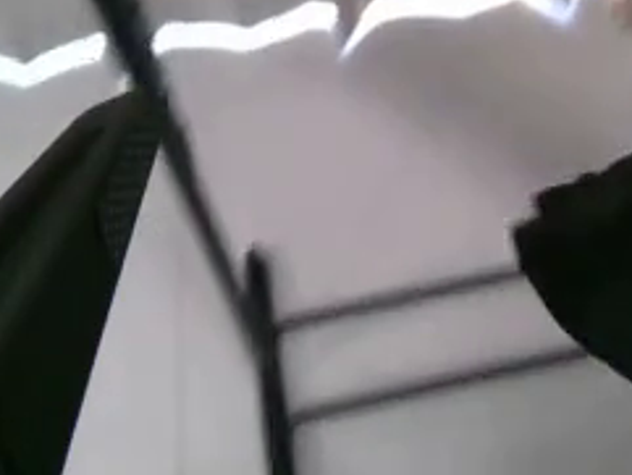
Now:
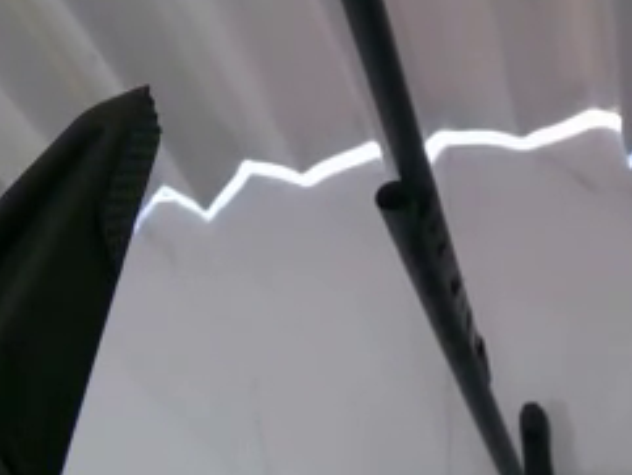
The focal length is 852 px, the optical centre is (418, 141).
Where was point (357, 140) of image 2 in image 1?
[82, 34]
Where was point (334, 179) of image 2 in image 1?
[57, 79]
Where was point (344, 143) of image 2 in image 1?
[68, 36]
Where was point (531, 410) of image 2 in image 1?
[256, 255]
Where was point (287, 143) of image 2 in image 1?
[6, 34]
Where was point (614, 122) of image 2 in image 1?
[330, 14]
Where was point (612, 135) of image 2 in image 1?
[327, 34]
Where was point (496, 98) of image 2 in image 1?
out of view
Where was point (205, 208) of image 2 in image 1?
out of view
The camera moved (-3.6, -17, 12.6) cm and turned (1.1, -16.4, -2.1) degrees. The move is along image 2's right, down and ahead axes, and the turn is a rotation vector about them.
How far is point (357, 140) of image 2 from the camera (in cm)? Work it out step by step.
In image 1: (82, 34)
Lens distortion: small
With the camera's turn undone = (82, 34) rotated by (-1.1, 16.4, 2.1) degrees = (345, 50)
Parallax in y = 50 - 140 = -90 px
Pixels from centre = 50 - 141 = -91 px
Depth = (focal length * move down - pixels from centre * move ahead) / parallax = (852 * (-17) - (-91) * 12.6) / (-90) = (-14484 - (-1146.6)) / (-90) = -13337.4 / (-90) = 148.2 cm
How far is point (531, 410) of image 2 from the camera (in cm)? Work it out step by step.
In image 1: (256, 255)
Lens distortion: small
With the camera's turn undone = (256, 255) rotated by (-1.1, 16.4, 2.1) degrees = (498, 269)
Parallax in y = 269 - 410 = -141 px
Pixels from centre = 269 - 141 = 128 px
Depth = (focal length * move down - pixels from centre * move ahead) / parallax = (852 * (-17) - 128 * 12.6) / (-141) = (-14484 - 1612.8) / (-141) = -16096.8 / (-141) = 114.2 cm
